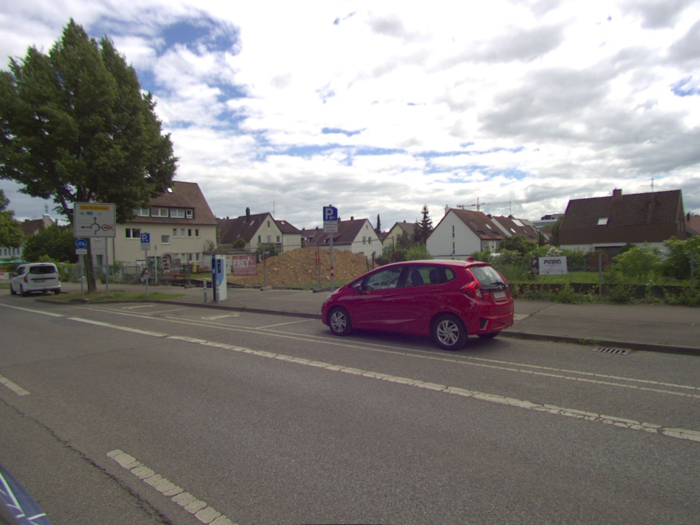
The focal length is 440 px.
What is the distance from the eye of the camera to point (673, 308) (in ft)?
32.0

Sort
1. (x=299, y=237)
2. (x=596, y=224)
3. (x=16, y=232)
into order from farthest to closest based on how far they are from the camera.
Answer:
(x=299, y=237) → (x=596, y=224) → (x=16, y=232)

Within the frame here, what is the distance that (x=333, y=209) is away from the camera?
40.4 ft

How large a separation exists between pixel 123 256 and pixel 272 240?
76.9 ft

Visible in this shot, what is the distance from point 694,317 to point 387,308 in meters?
6.17

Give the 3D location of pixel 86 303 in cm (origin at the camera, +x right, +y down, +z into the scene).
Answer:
(-1110, 168, 1830)

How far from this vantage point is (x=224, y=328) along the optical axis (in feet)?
33.5

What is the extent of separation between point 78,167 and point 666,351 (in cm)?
2102

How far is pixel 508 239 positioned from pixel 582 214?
15.5m

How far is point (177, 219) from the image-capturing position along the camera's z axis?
56.7 metres

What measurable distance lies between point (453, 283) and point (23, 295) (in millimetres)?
25850

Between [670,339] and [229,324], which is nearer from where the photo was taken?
[670,339]

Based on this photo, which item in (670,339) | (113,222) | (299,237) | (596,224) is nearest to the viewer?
(670,339)

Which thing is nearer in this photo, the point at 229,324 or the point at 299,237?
the point at 229,324

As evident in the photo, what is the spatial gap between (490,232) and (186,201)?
48206 mm

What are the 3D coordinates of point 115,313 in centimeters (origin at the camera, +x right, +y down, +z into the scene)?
(-771, 161, 1431)

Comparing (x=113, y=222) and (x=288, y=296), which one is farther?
(x=113, y=222)

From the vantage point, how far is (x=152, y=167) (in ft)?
74.3

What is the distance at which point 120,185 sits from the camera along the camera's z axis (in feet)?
66.7

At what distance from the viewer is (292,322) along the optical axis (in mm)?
10947

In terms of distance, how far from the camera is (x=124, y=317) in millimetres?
12833

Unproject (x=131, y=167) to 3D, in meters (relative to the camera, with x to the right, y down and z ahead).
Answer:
(-10.12, -4.29, 20.20)

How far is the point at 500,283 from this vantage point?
24.7ft
